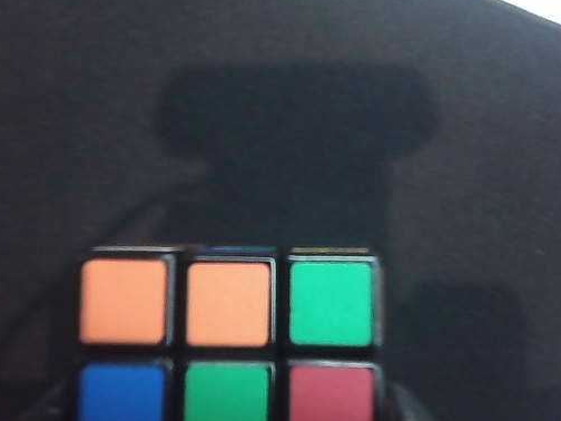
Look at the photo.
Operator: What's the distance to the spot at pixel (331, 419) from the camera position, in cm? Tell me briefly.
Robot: Somewhere near 9.5 cm.
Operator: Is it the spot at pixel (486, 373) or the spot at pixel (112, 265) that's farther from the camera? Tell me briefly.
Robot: The spot at pixel (486, 373) is further away.
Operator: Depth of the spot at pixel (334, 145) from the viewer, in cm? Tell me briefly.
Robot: Approximately 15.4 cm.
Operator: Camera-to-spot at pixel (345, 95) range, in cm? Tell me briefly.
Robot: Maybe 15.4 cm.
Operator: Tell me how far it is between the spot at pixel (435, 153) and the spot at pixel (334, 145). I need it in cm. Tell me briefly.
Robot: 3.1 cm or so.
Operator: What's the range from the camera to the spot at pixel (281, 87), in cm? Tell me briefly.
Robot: Roughly 15.4 cm from the viewpoint.
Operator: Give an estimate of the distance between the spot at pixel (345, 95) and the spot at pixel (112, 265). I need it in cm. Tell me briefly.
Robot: Approximately 8.9 cm.
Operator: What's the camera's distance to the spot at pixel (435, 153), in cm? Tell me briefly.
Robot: Estimated at 15.3 cm.
